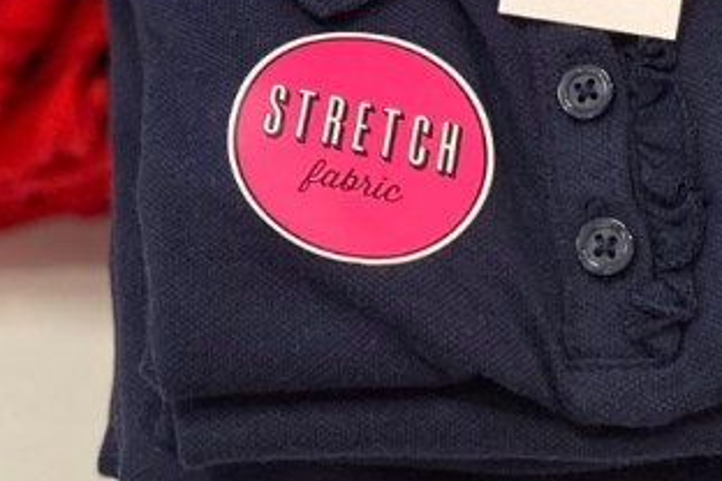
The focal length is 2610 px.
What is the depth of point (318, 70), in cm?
46.6
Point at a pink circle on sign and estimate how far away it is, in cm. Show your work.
Position in the image: (362, 149)
Edge pixels: (230, 109), (491, 186)
Size in pixels = √((491 - 230)² + (186 - 109)²) = 272 px
Physical size ≈ 4.8 cm
Distance from the camera = focal length × physical size / size in pixels = 2610 × 4.8 / 272 = 46.1 cm
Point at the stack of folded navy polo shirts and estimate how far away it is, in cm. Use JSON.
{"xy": [595, 200], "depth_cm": 45.0}
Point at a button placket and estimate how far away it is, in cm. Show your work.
Position in the image: (588, 188)
Edge pixels: (572, 28), (607, 364)
Size in pixels = √((607 - 572)² + (364 - 28)²) = 338 px
Physical size ≈ 5.8 cm
Distance from the camera = focal length × physical size / size in pixels = 2610 × 5.8 / 338 = 44.8 cm
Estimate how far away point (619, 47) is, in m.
0.465
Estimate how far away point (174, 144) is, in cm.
46.0
